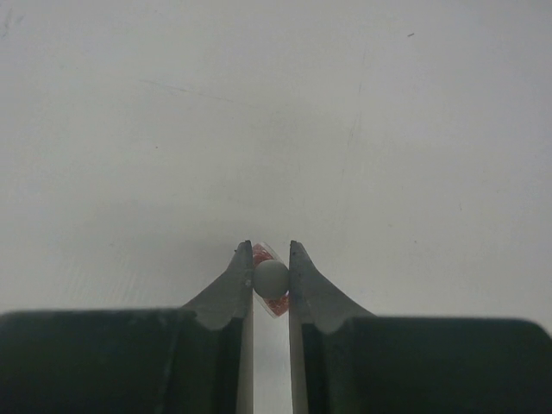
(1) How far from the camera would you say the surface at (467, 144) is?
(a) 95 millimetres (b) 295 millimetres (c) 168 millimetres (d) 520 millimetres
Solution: (b)
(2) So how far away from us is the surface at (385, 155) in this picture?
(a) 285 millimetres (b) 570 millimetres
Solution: (a)
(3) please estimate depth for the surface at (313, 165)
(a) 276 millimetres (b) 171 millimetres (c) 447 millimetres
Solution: (a)
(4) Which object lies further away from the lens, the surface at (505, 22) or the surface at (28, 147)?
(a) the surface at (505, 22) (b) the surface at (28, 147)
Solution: (a)
